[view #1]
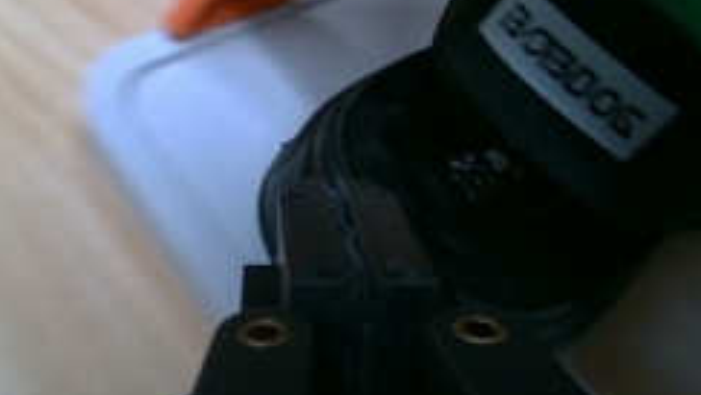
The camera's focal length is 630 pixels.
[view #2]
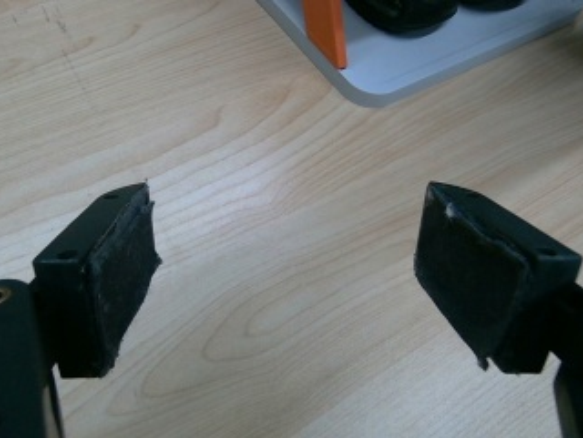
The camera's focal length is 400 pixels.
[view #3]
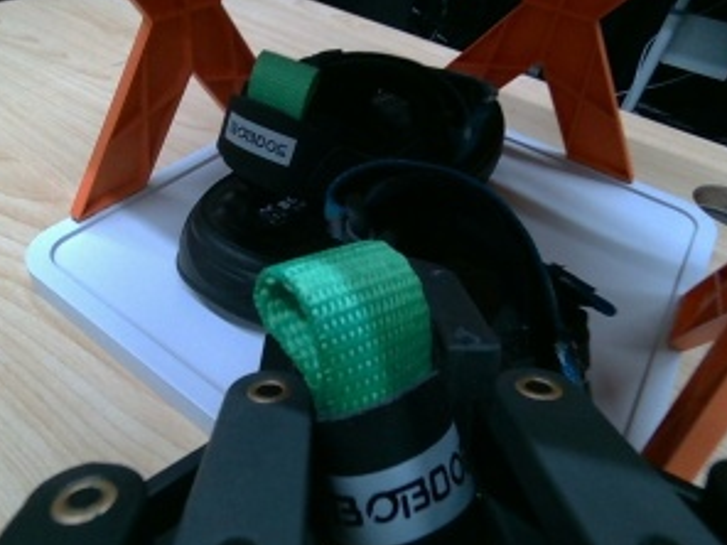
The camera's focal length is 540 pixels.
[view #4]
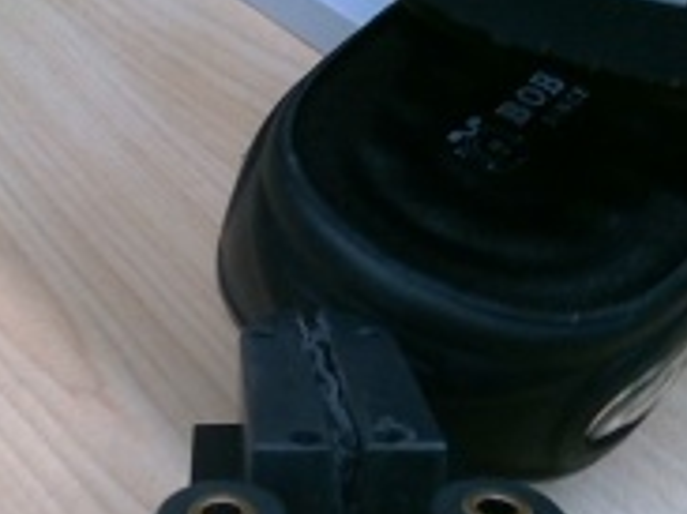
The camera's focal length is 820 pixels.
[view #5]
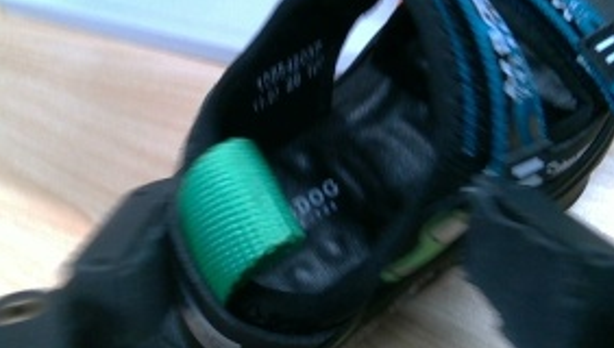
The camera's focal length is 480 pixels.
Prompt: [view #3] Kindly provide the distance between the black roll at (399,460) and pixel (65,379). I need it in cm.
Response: Straight line: 16.1 cm.

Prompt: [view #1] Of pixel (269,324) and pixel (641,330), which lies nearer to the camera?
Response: I'd say pixel (269,324).

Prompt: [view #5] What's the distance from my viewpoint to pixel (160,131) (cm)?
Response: 19.9 cm or so.

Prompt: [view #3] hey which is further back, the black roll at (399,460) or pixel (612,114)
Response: Pixel (612,114), it's more distant.

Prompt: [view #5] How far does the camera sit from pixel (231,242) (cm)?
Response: The depth is 8.8 cm.

